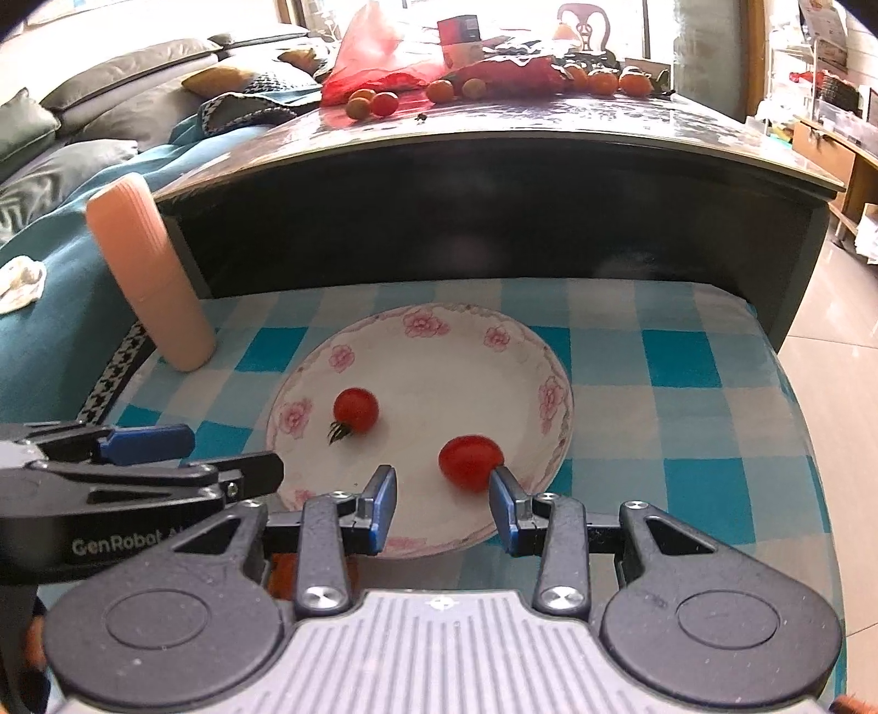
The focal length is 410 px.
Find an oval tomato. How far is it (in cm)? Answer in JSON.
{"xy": [467, 459], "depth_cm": 20.6}
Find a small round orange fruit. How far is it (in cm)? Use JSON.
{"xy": [440, 93], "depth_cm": 37.7}
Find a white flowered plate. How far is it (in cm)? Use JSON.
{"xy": [446, 373], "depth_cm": 27.7}
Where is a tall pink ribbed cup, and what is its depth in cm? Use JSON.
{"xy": [123, 219], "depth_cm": 22.0}
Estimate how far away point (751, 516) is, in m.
0.18
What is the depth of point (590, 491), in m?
0.21
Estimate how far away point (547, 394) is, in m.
0.23
